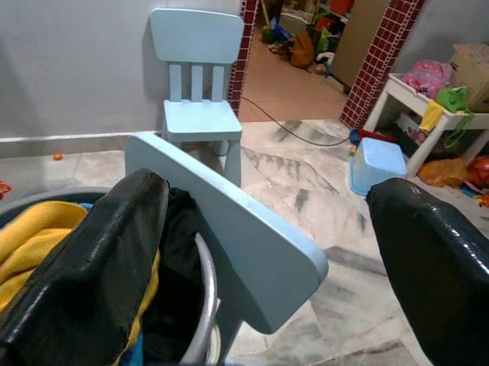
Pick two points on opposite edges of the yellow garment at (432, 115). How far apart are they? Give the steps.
Actual size ≈ 14.0 cm
Opposite edges: (426, 131), (437, 103)
Size in pixels = √((437 − 426)² + (131 − 103)²) = 30 px
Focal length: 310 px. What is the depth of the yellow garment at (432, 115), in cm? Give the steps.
Distance = focal length × actual size ÷ size in pixels = 310 × 14.0 ÷ 30 = 144.7 cm
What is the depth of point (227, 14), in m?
1.23
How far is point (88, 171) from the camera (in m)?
1.29
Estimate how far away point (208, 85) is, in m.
1.36
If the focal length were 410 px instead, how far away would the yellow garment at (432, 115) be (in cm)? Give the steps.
Distance = focal length × actual size ÷ size in pixels = 410 × 14.0 ÷ 30 = 191.3 cm
